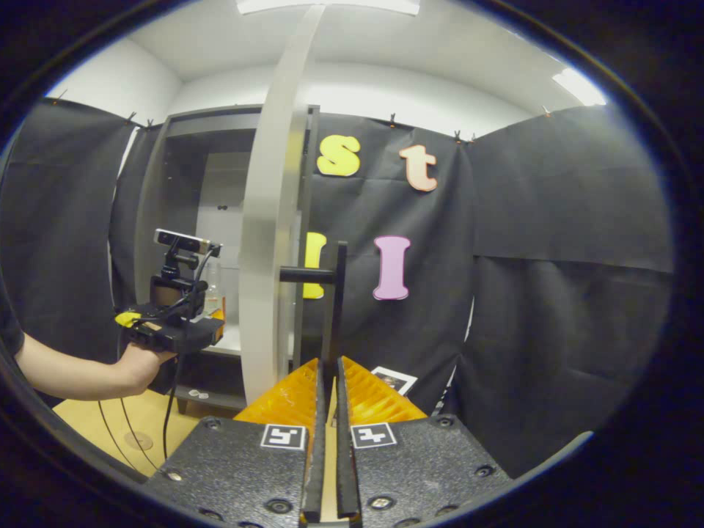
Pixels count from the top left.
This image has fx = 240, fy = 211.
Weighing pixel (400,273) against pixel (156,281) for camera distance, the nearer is pixel (156,281).
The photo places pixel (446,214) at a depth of eighty-three centimetres.
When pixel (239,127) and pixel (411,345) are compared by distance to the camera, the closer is pixel (239,127).
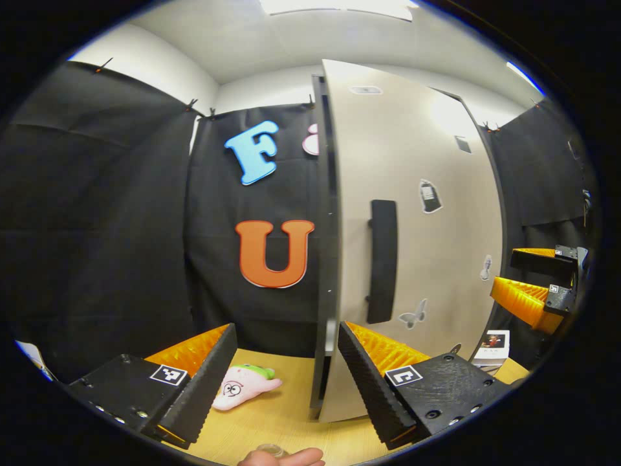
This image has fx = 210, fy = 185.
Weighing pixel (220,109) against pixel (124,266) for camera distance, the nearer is pixel (124,266).
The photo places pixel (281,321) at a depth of seventy-one centimetres.
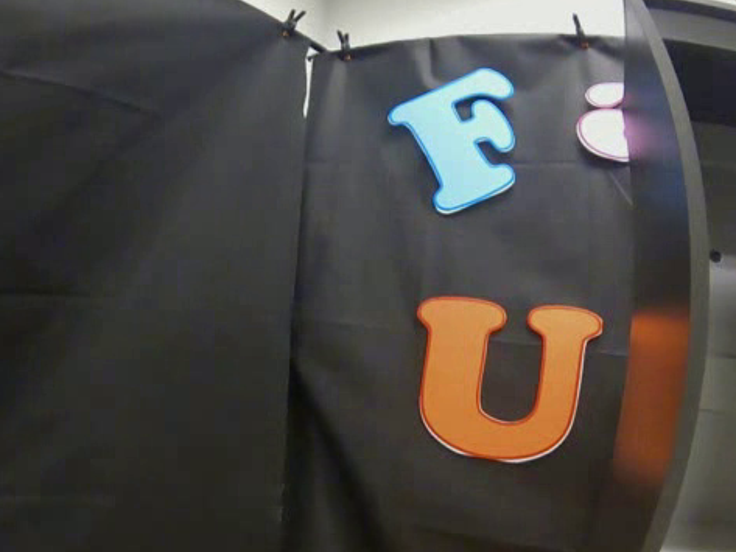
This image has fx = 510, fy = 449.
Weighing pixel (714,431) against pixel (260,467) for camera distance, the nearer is pixel (714,431).
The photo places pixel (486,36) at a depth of ninety-five centimetres.
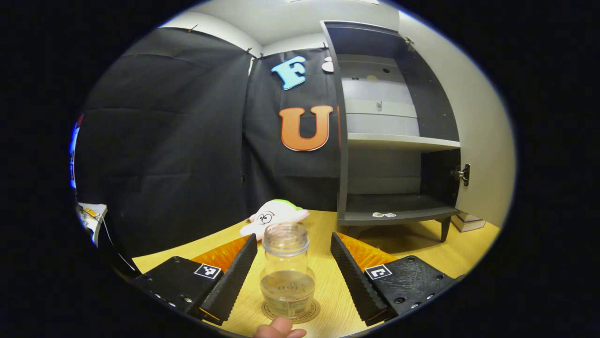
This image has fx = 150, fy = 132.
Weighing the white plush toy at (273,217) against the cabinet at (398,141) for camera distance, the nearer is the cabinet.
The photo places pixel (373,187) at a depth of forty-nine centimetres.
